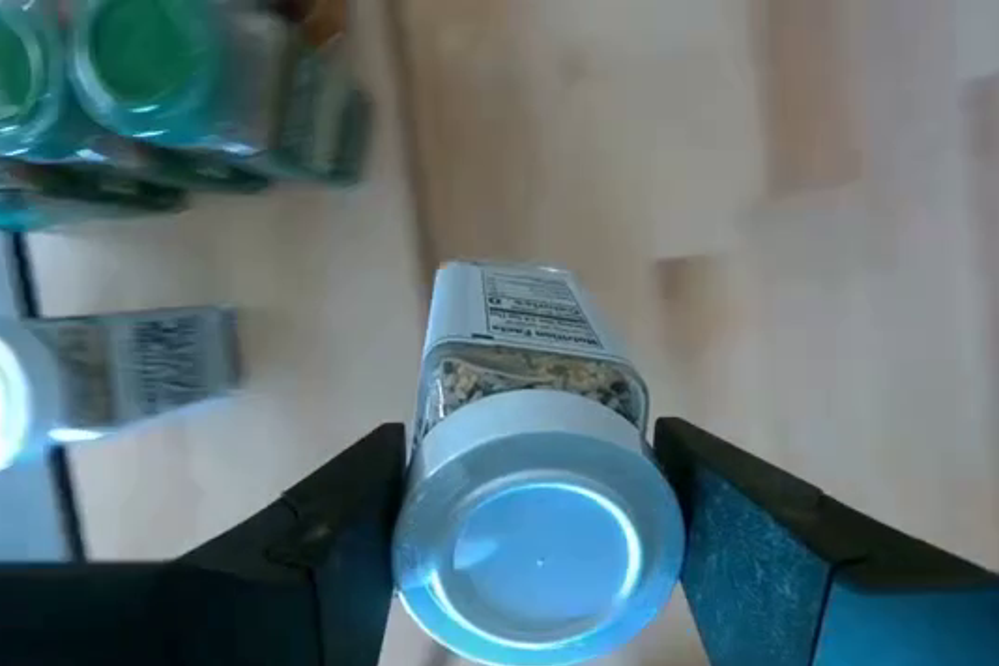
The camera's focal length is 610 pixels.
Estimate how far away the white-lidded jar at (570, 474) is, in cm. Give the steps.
Actual size ≈ 3.7 cm
Endpoints: (412, 449), (671, 490)
Size in pixels = √((671 − 412)² + (490 − 449)²) = 262 px
Distance = focal length × actual size ÷ size in pixels = 610 × 3.7 ÷ 262 = 8.6 cm
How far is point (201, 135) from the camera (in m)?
0.171
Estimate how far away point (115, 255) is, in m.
0.289
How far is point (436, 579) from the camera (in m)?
0.085
